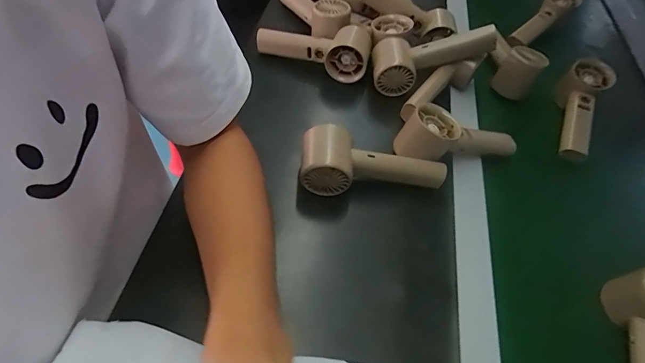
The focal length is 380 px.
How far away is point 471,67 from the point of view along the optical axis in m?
0.535

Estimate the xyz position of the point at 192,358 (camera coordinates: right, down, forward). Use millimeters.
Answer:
(-104, 143, 297)

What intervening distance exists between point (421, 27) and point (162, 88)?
1.407 feet

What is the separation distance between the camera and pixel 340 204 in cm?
41.7

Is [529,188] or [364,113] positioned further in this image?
[529,188]

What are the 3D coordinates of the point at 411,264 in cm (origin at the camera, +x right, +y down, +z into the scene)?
(8.8, 8.3, 37.2)

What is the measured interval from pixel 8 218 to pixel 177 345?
159mm

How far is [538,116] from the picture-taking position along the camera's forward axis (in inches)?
23.79

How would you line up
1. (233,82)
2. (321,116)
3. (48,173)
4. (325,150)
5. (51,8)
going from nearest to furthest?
(51,8) < (48,173) < (233,82) < (325,150) < (321,116)

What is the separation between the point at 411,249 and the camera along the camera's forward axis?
38.0cm

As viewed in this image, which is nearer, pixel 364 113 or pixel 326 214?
pixel 326 214

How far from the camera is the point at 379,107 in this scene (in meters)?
0.536

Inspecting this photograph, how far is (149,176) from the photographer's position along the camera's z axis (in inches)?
15.29

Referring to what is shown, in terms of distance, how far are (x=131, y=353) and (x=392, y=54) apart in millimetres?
455

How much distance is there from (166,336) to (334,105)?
1.227 ft

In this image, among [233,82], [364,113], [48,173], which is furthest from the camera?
[364,113]

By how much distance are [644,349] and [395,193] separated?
26.1 cm

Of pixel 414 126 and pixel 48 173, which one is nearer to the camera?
pixel 48 173

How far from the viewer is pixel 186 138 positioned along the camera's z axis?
0.306m

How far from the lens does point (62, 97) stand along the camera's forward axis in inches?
8.64

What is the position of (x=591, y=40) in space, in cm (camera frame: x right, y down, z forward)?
(54.8, -28.5, 79.5)

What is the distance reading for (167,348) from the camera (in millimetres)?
300

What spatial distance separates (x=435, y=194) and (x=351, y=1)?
0.326m
